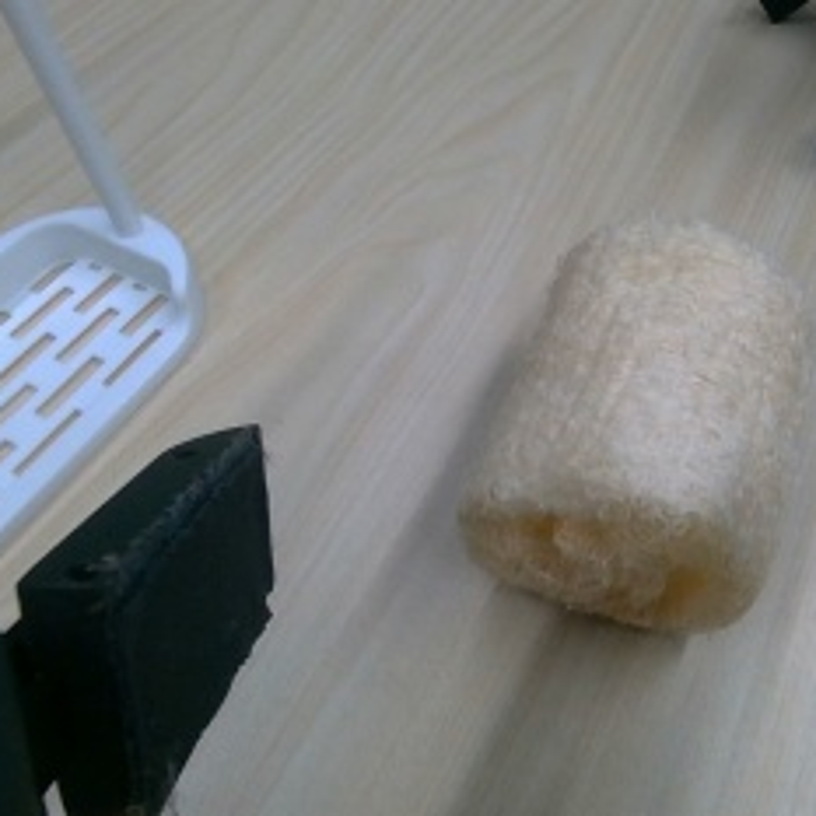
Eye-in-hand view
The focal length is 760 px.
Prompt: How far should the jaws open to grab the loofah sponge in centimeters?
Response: 5.6cm

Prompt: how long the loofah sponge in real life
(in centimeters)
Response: 8.5cm

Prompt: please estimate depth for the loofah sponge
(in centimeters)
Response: 12.6cm

